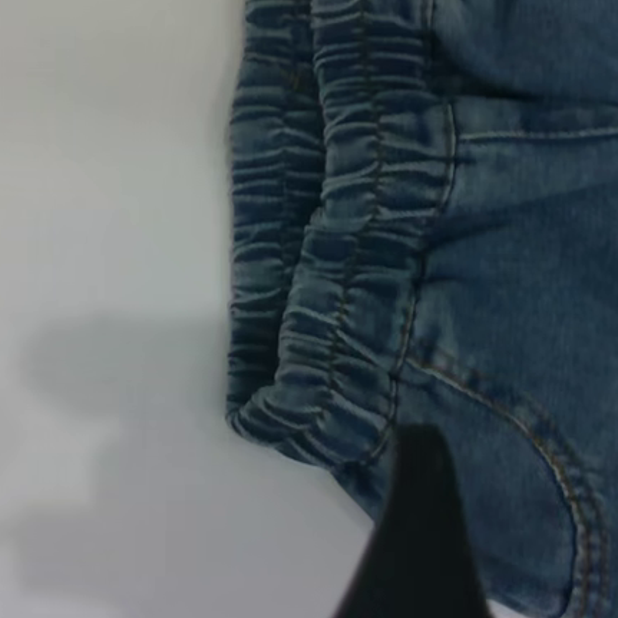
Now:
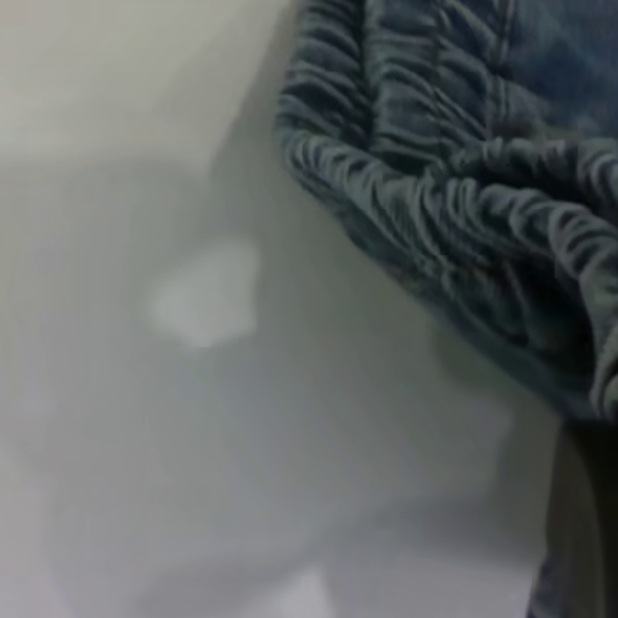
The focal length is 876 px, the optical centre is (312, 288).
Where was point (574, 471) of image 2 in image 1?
on the gripper
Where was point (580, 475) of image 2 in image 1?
on the gripper
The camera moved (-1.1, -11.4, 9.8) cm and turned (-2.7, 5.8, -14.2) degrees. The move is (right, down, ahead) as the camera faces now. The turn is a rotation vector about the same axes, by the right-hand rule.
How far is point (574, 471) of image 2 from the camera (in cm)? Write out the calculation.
In image 1: it moves with the camera, so can't triangulate
Depth by eye ≈ 11.6 cm
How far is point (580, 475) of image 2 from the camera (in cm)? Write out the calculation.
In image 1: it moves with the camera, so can't triangulate
Depth by eye ≈ 11.3 cm
